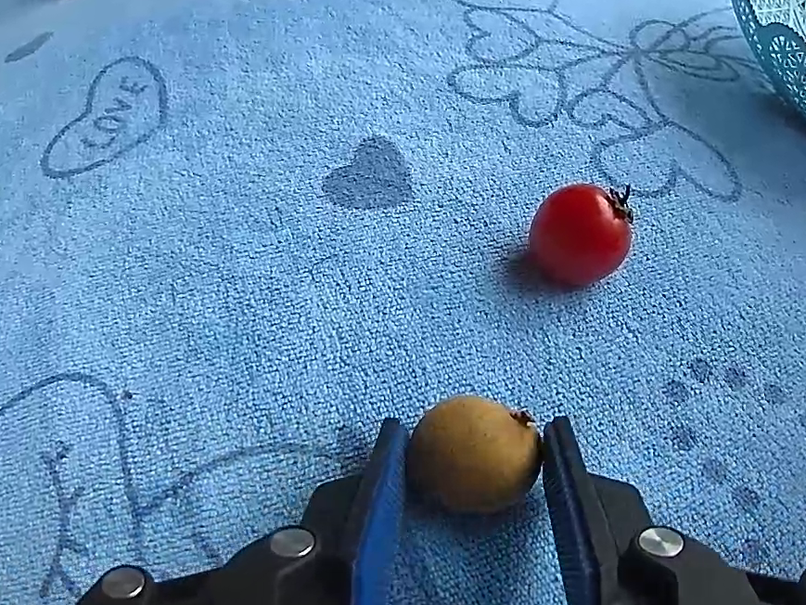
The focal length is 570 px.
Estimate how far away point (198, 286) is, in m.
0.153
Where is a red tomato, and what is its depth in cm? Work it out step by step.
Location: (582, 234)
Edge pixels: (576, 288), (585, 183)
Size in the image = sqrt((585 - 576)^2 + (288 - 183)^2) = 105 px
Physical size: about 3.0 cm
Depth = focal length * physical size / size in the image = 570 * 3.0 / 105 = 16.3 cm
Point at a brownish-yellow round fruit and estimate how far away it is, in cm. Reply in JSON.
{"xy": [475, 454], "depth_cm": 11.1}
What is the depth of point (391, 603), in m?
0.104
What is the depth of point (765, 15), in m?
0.296
